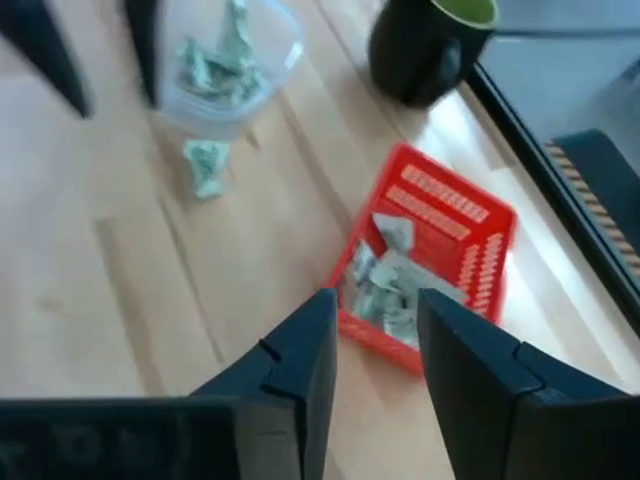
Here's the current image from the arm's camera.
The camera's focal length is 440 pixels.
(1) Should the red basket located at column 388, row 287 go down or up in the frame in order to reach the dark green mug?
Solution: up
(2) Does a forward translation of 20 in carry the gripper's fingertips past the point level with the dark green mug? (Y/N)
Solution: Y
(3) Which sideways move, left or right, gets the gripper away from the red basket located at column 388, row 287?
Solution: left
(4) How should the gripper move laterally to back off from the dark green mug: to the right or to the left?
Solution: left
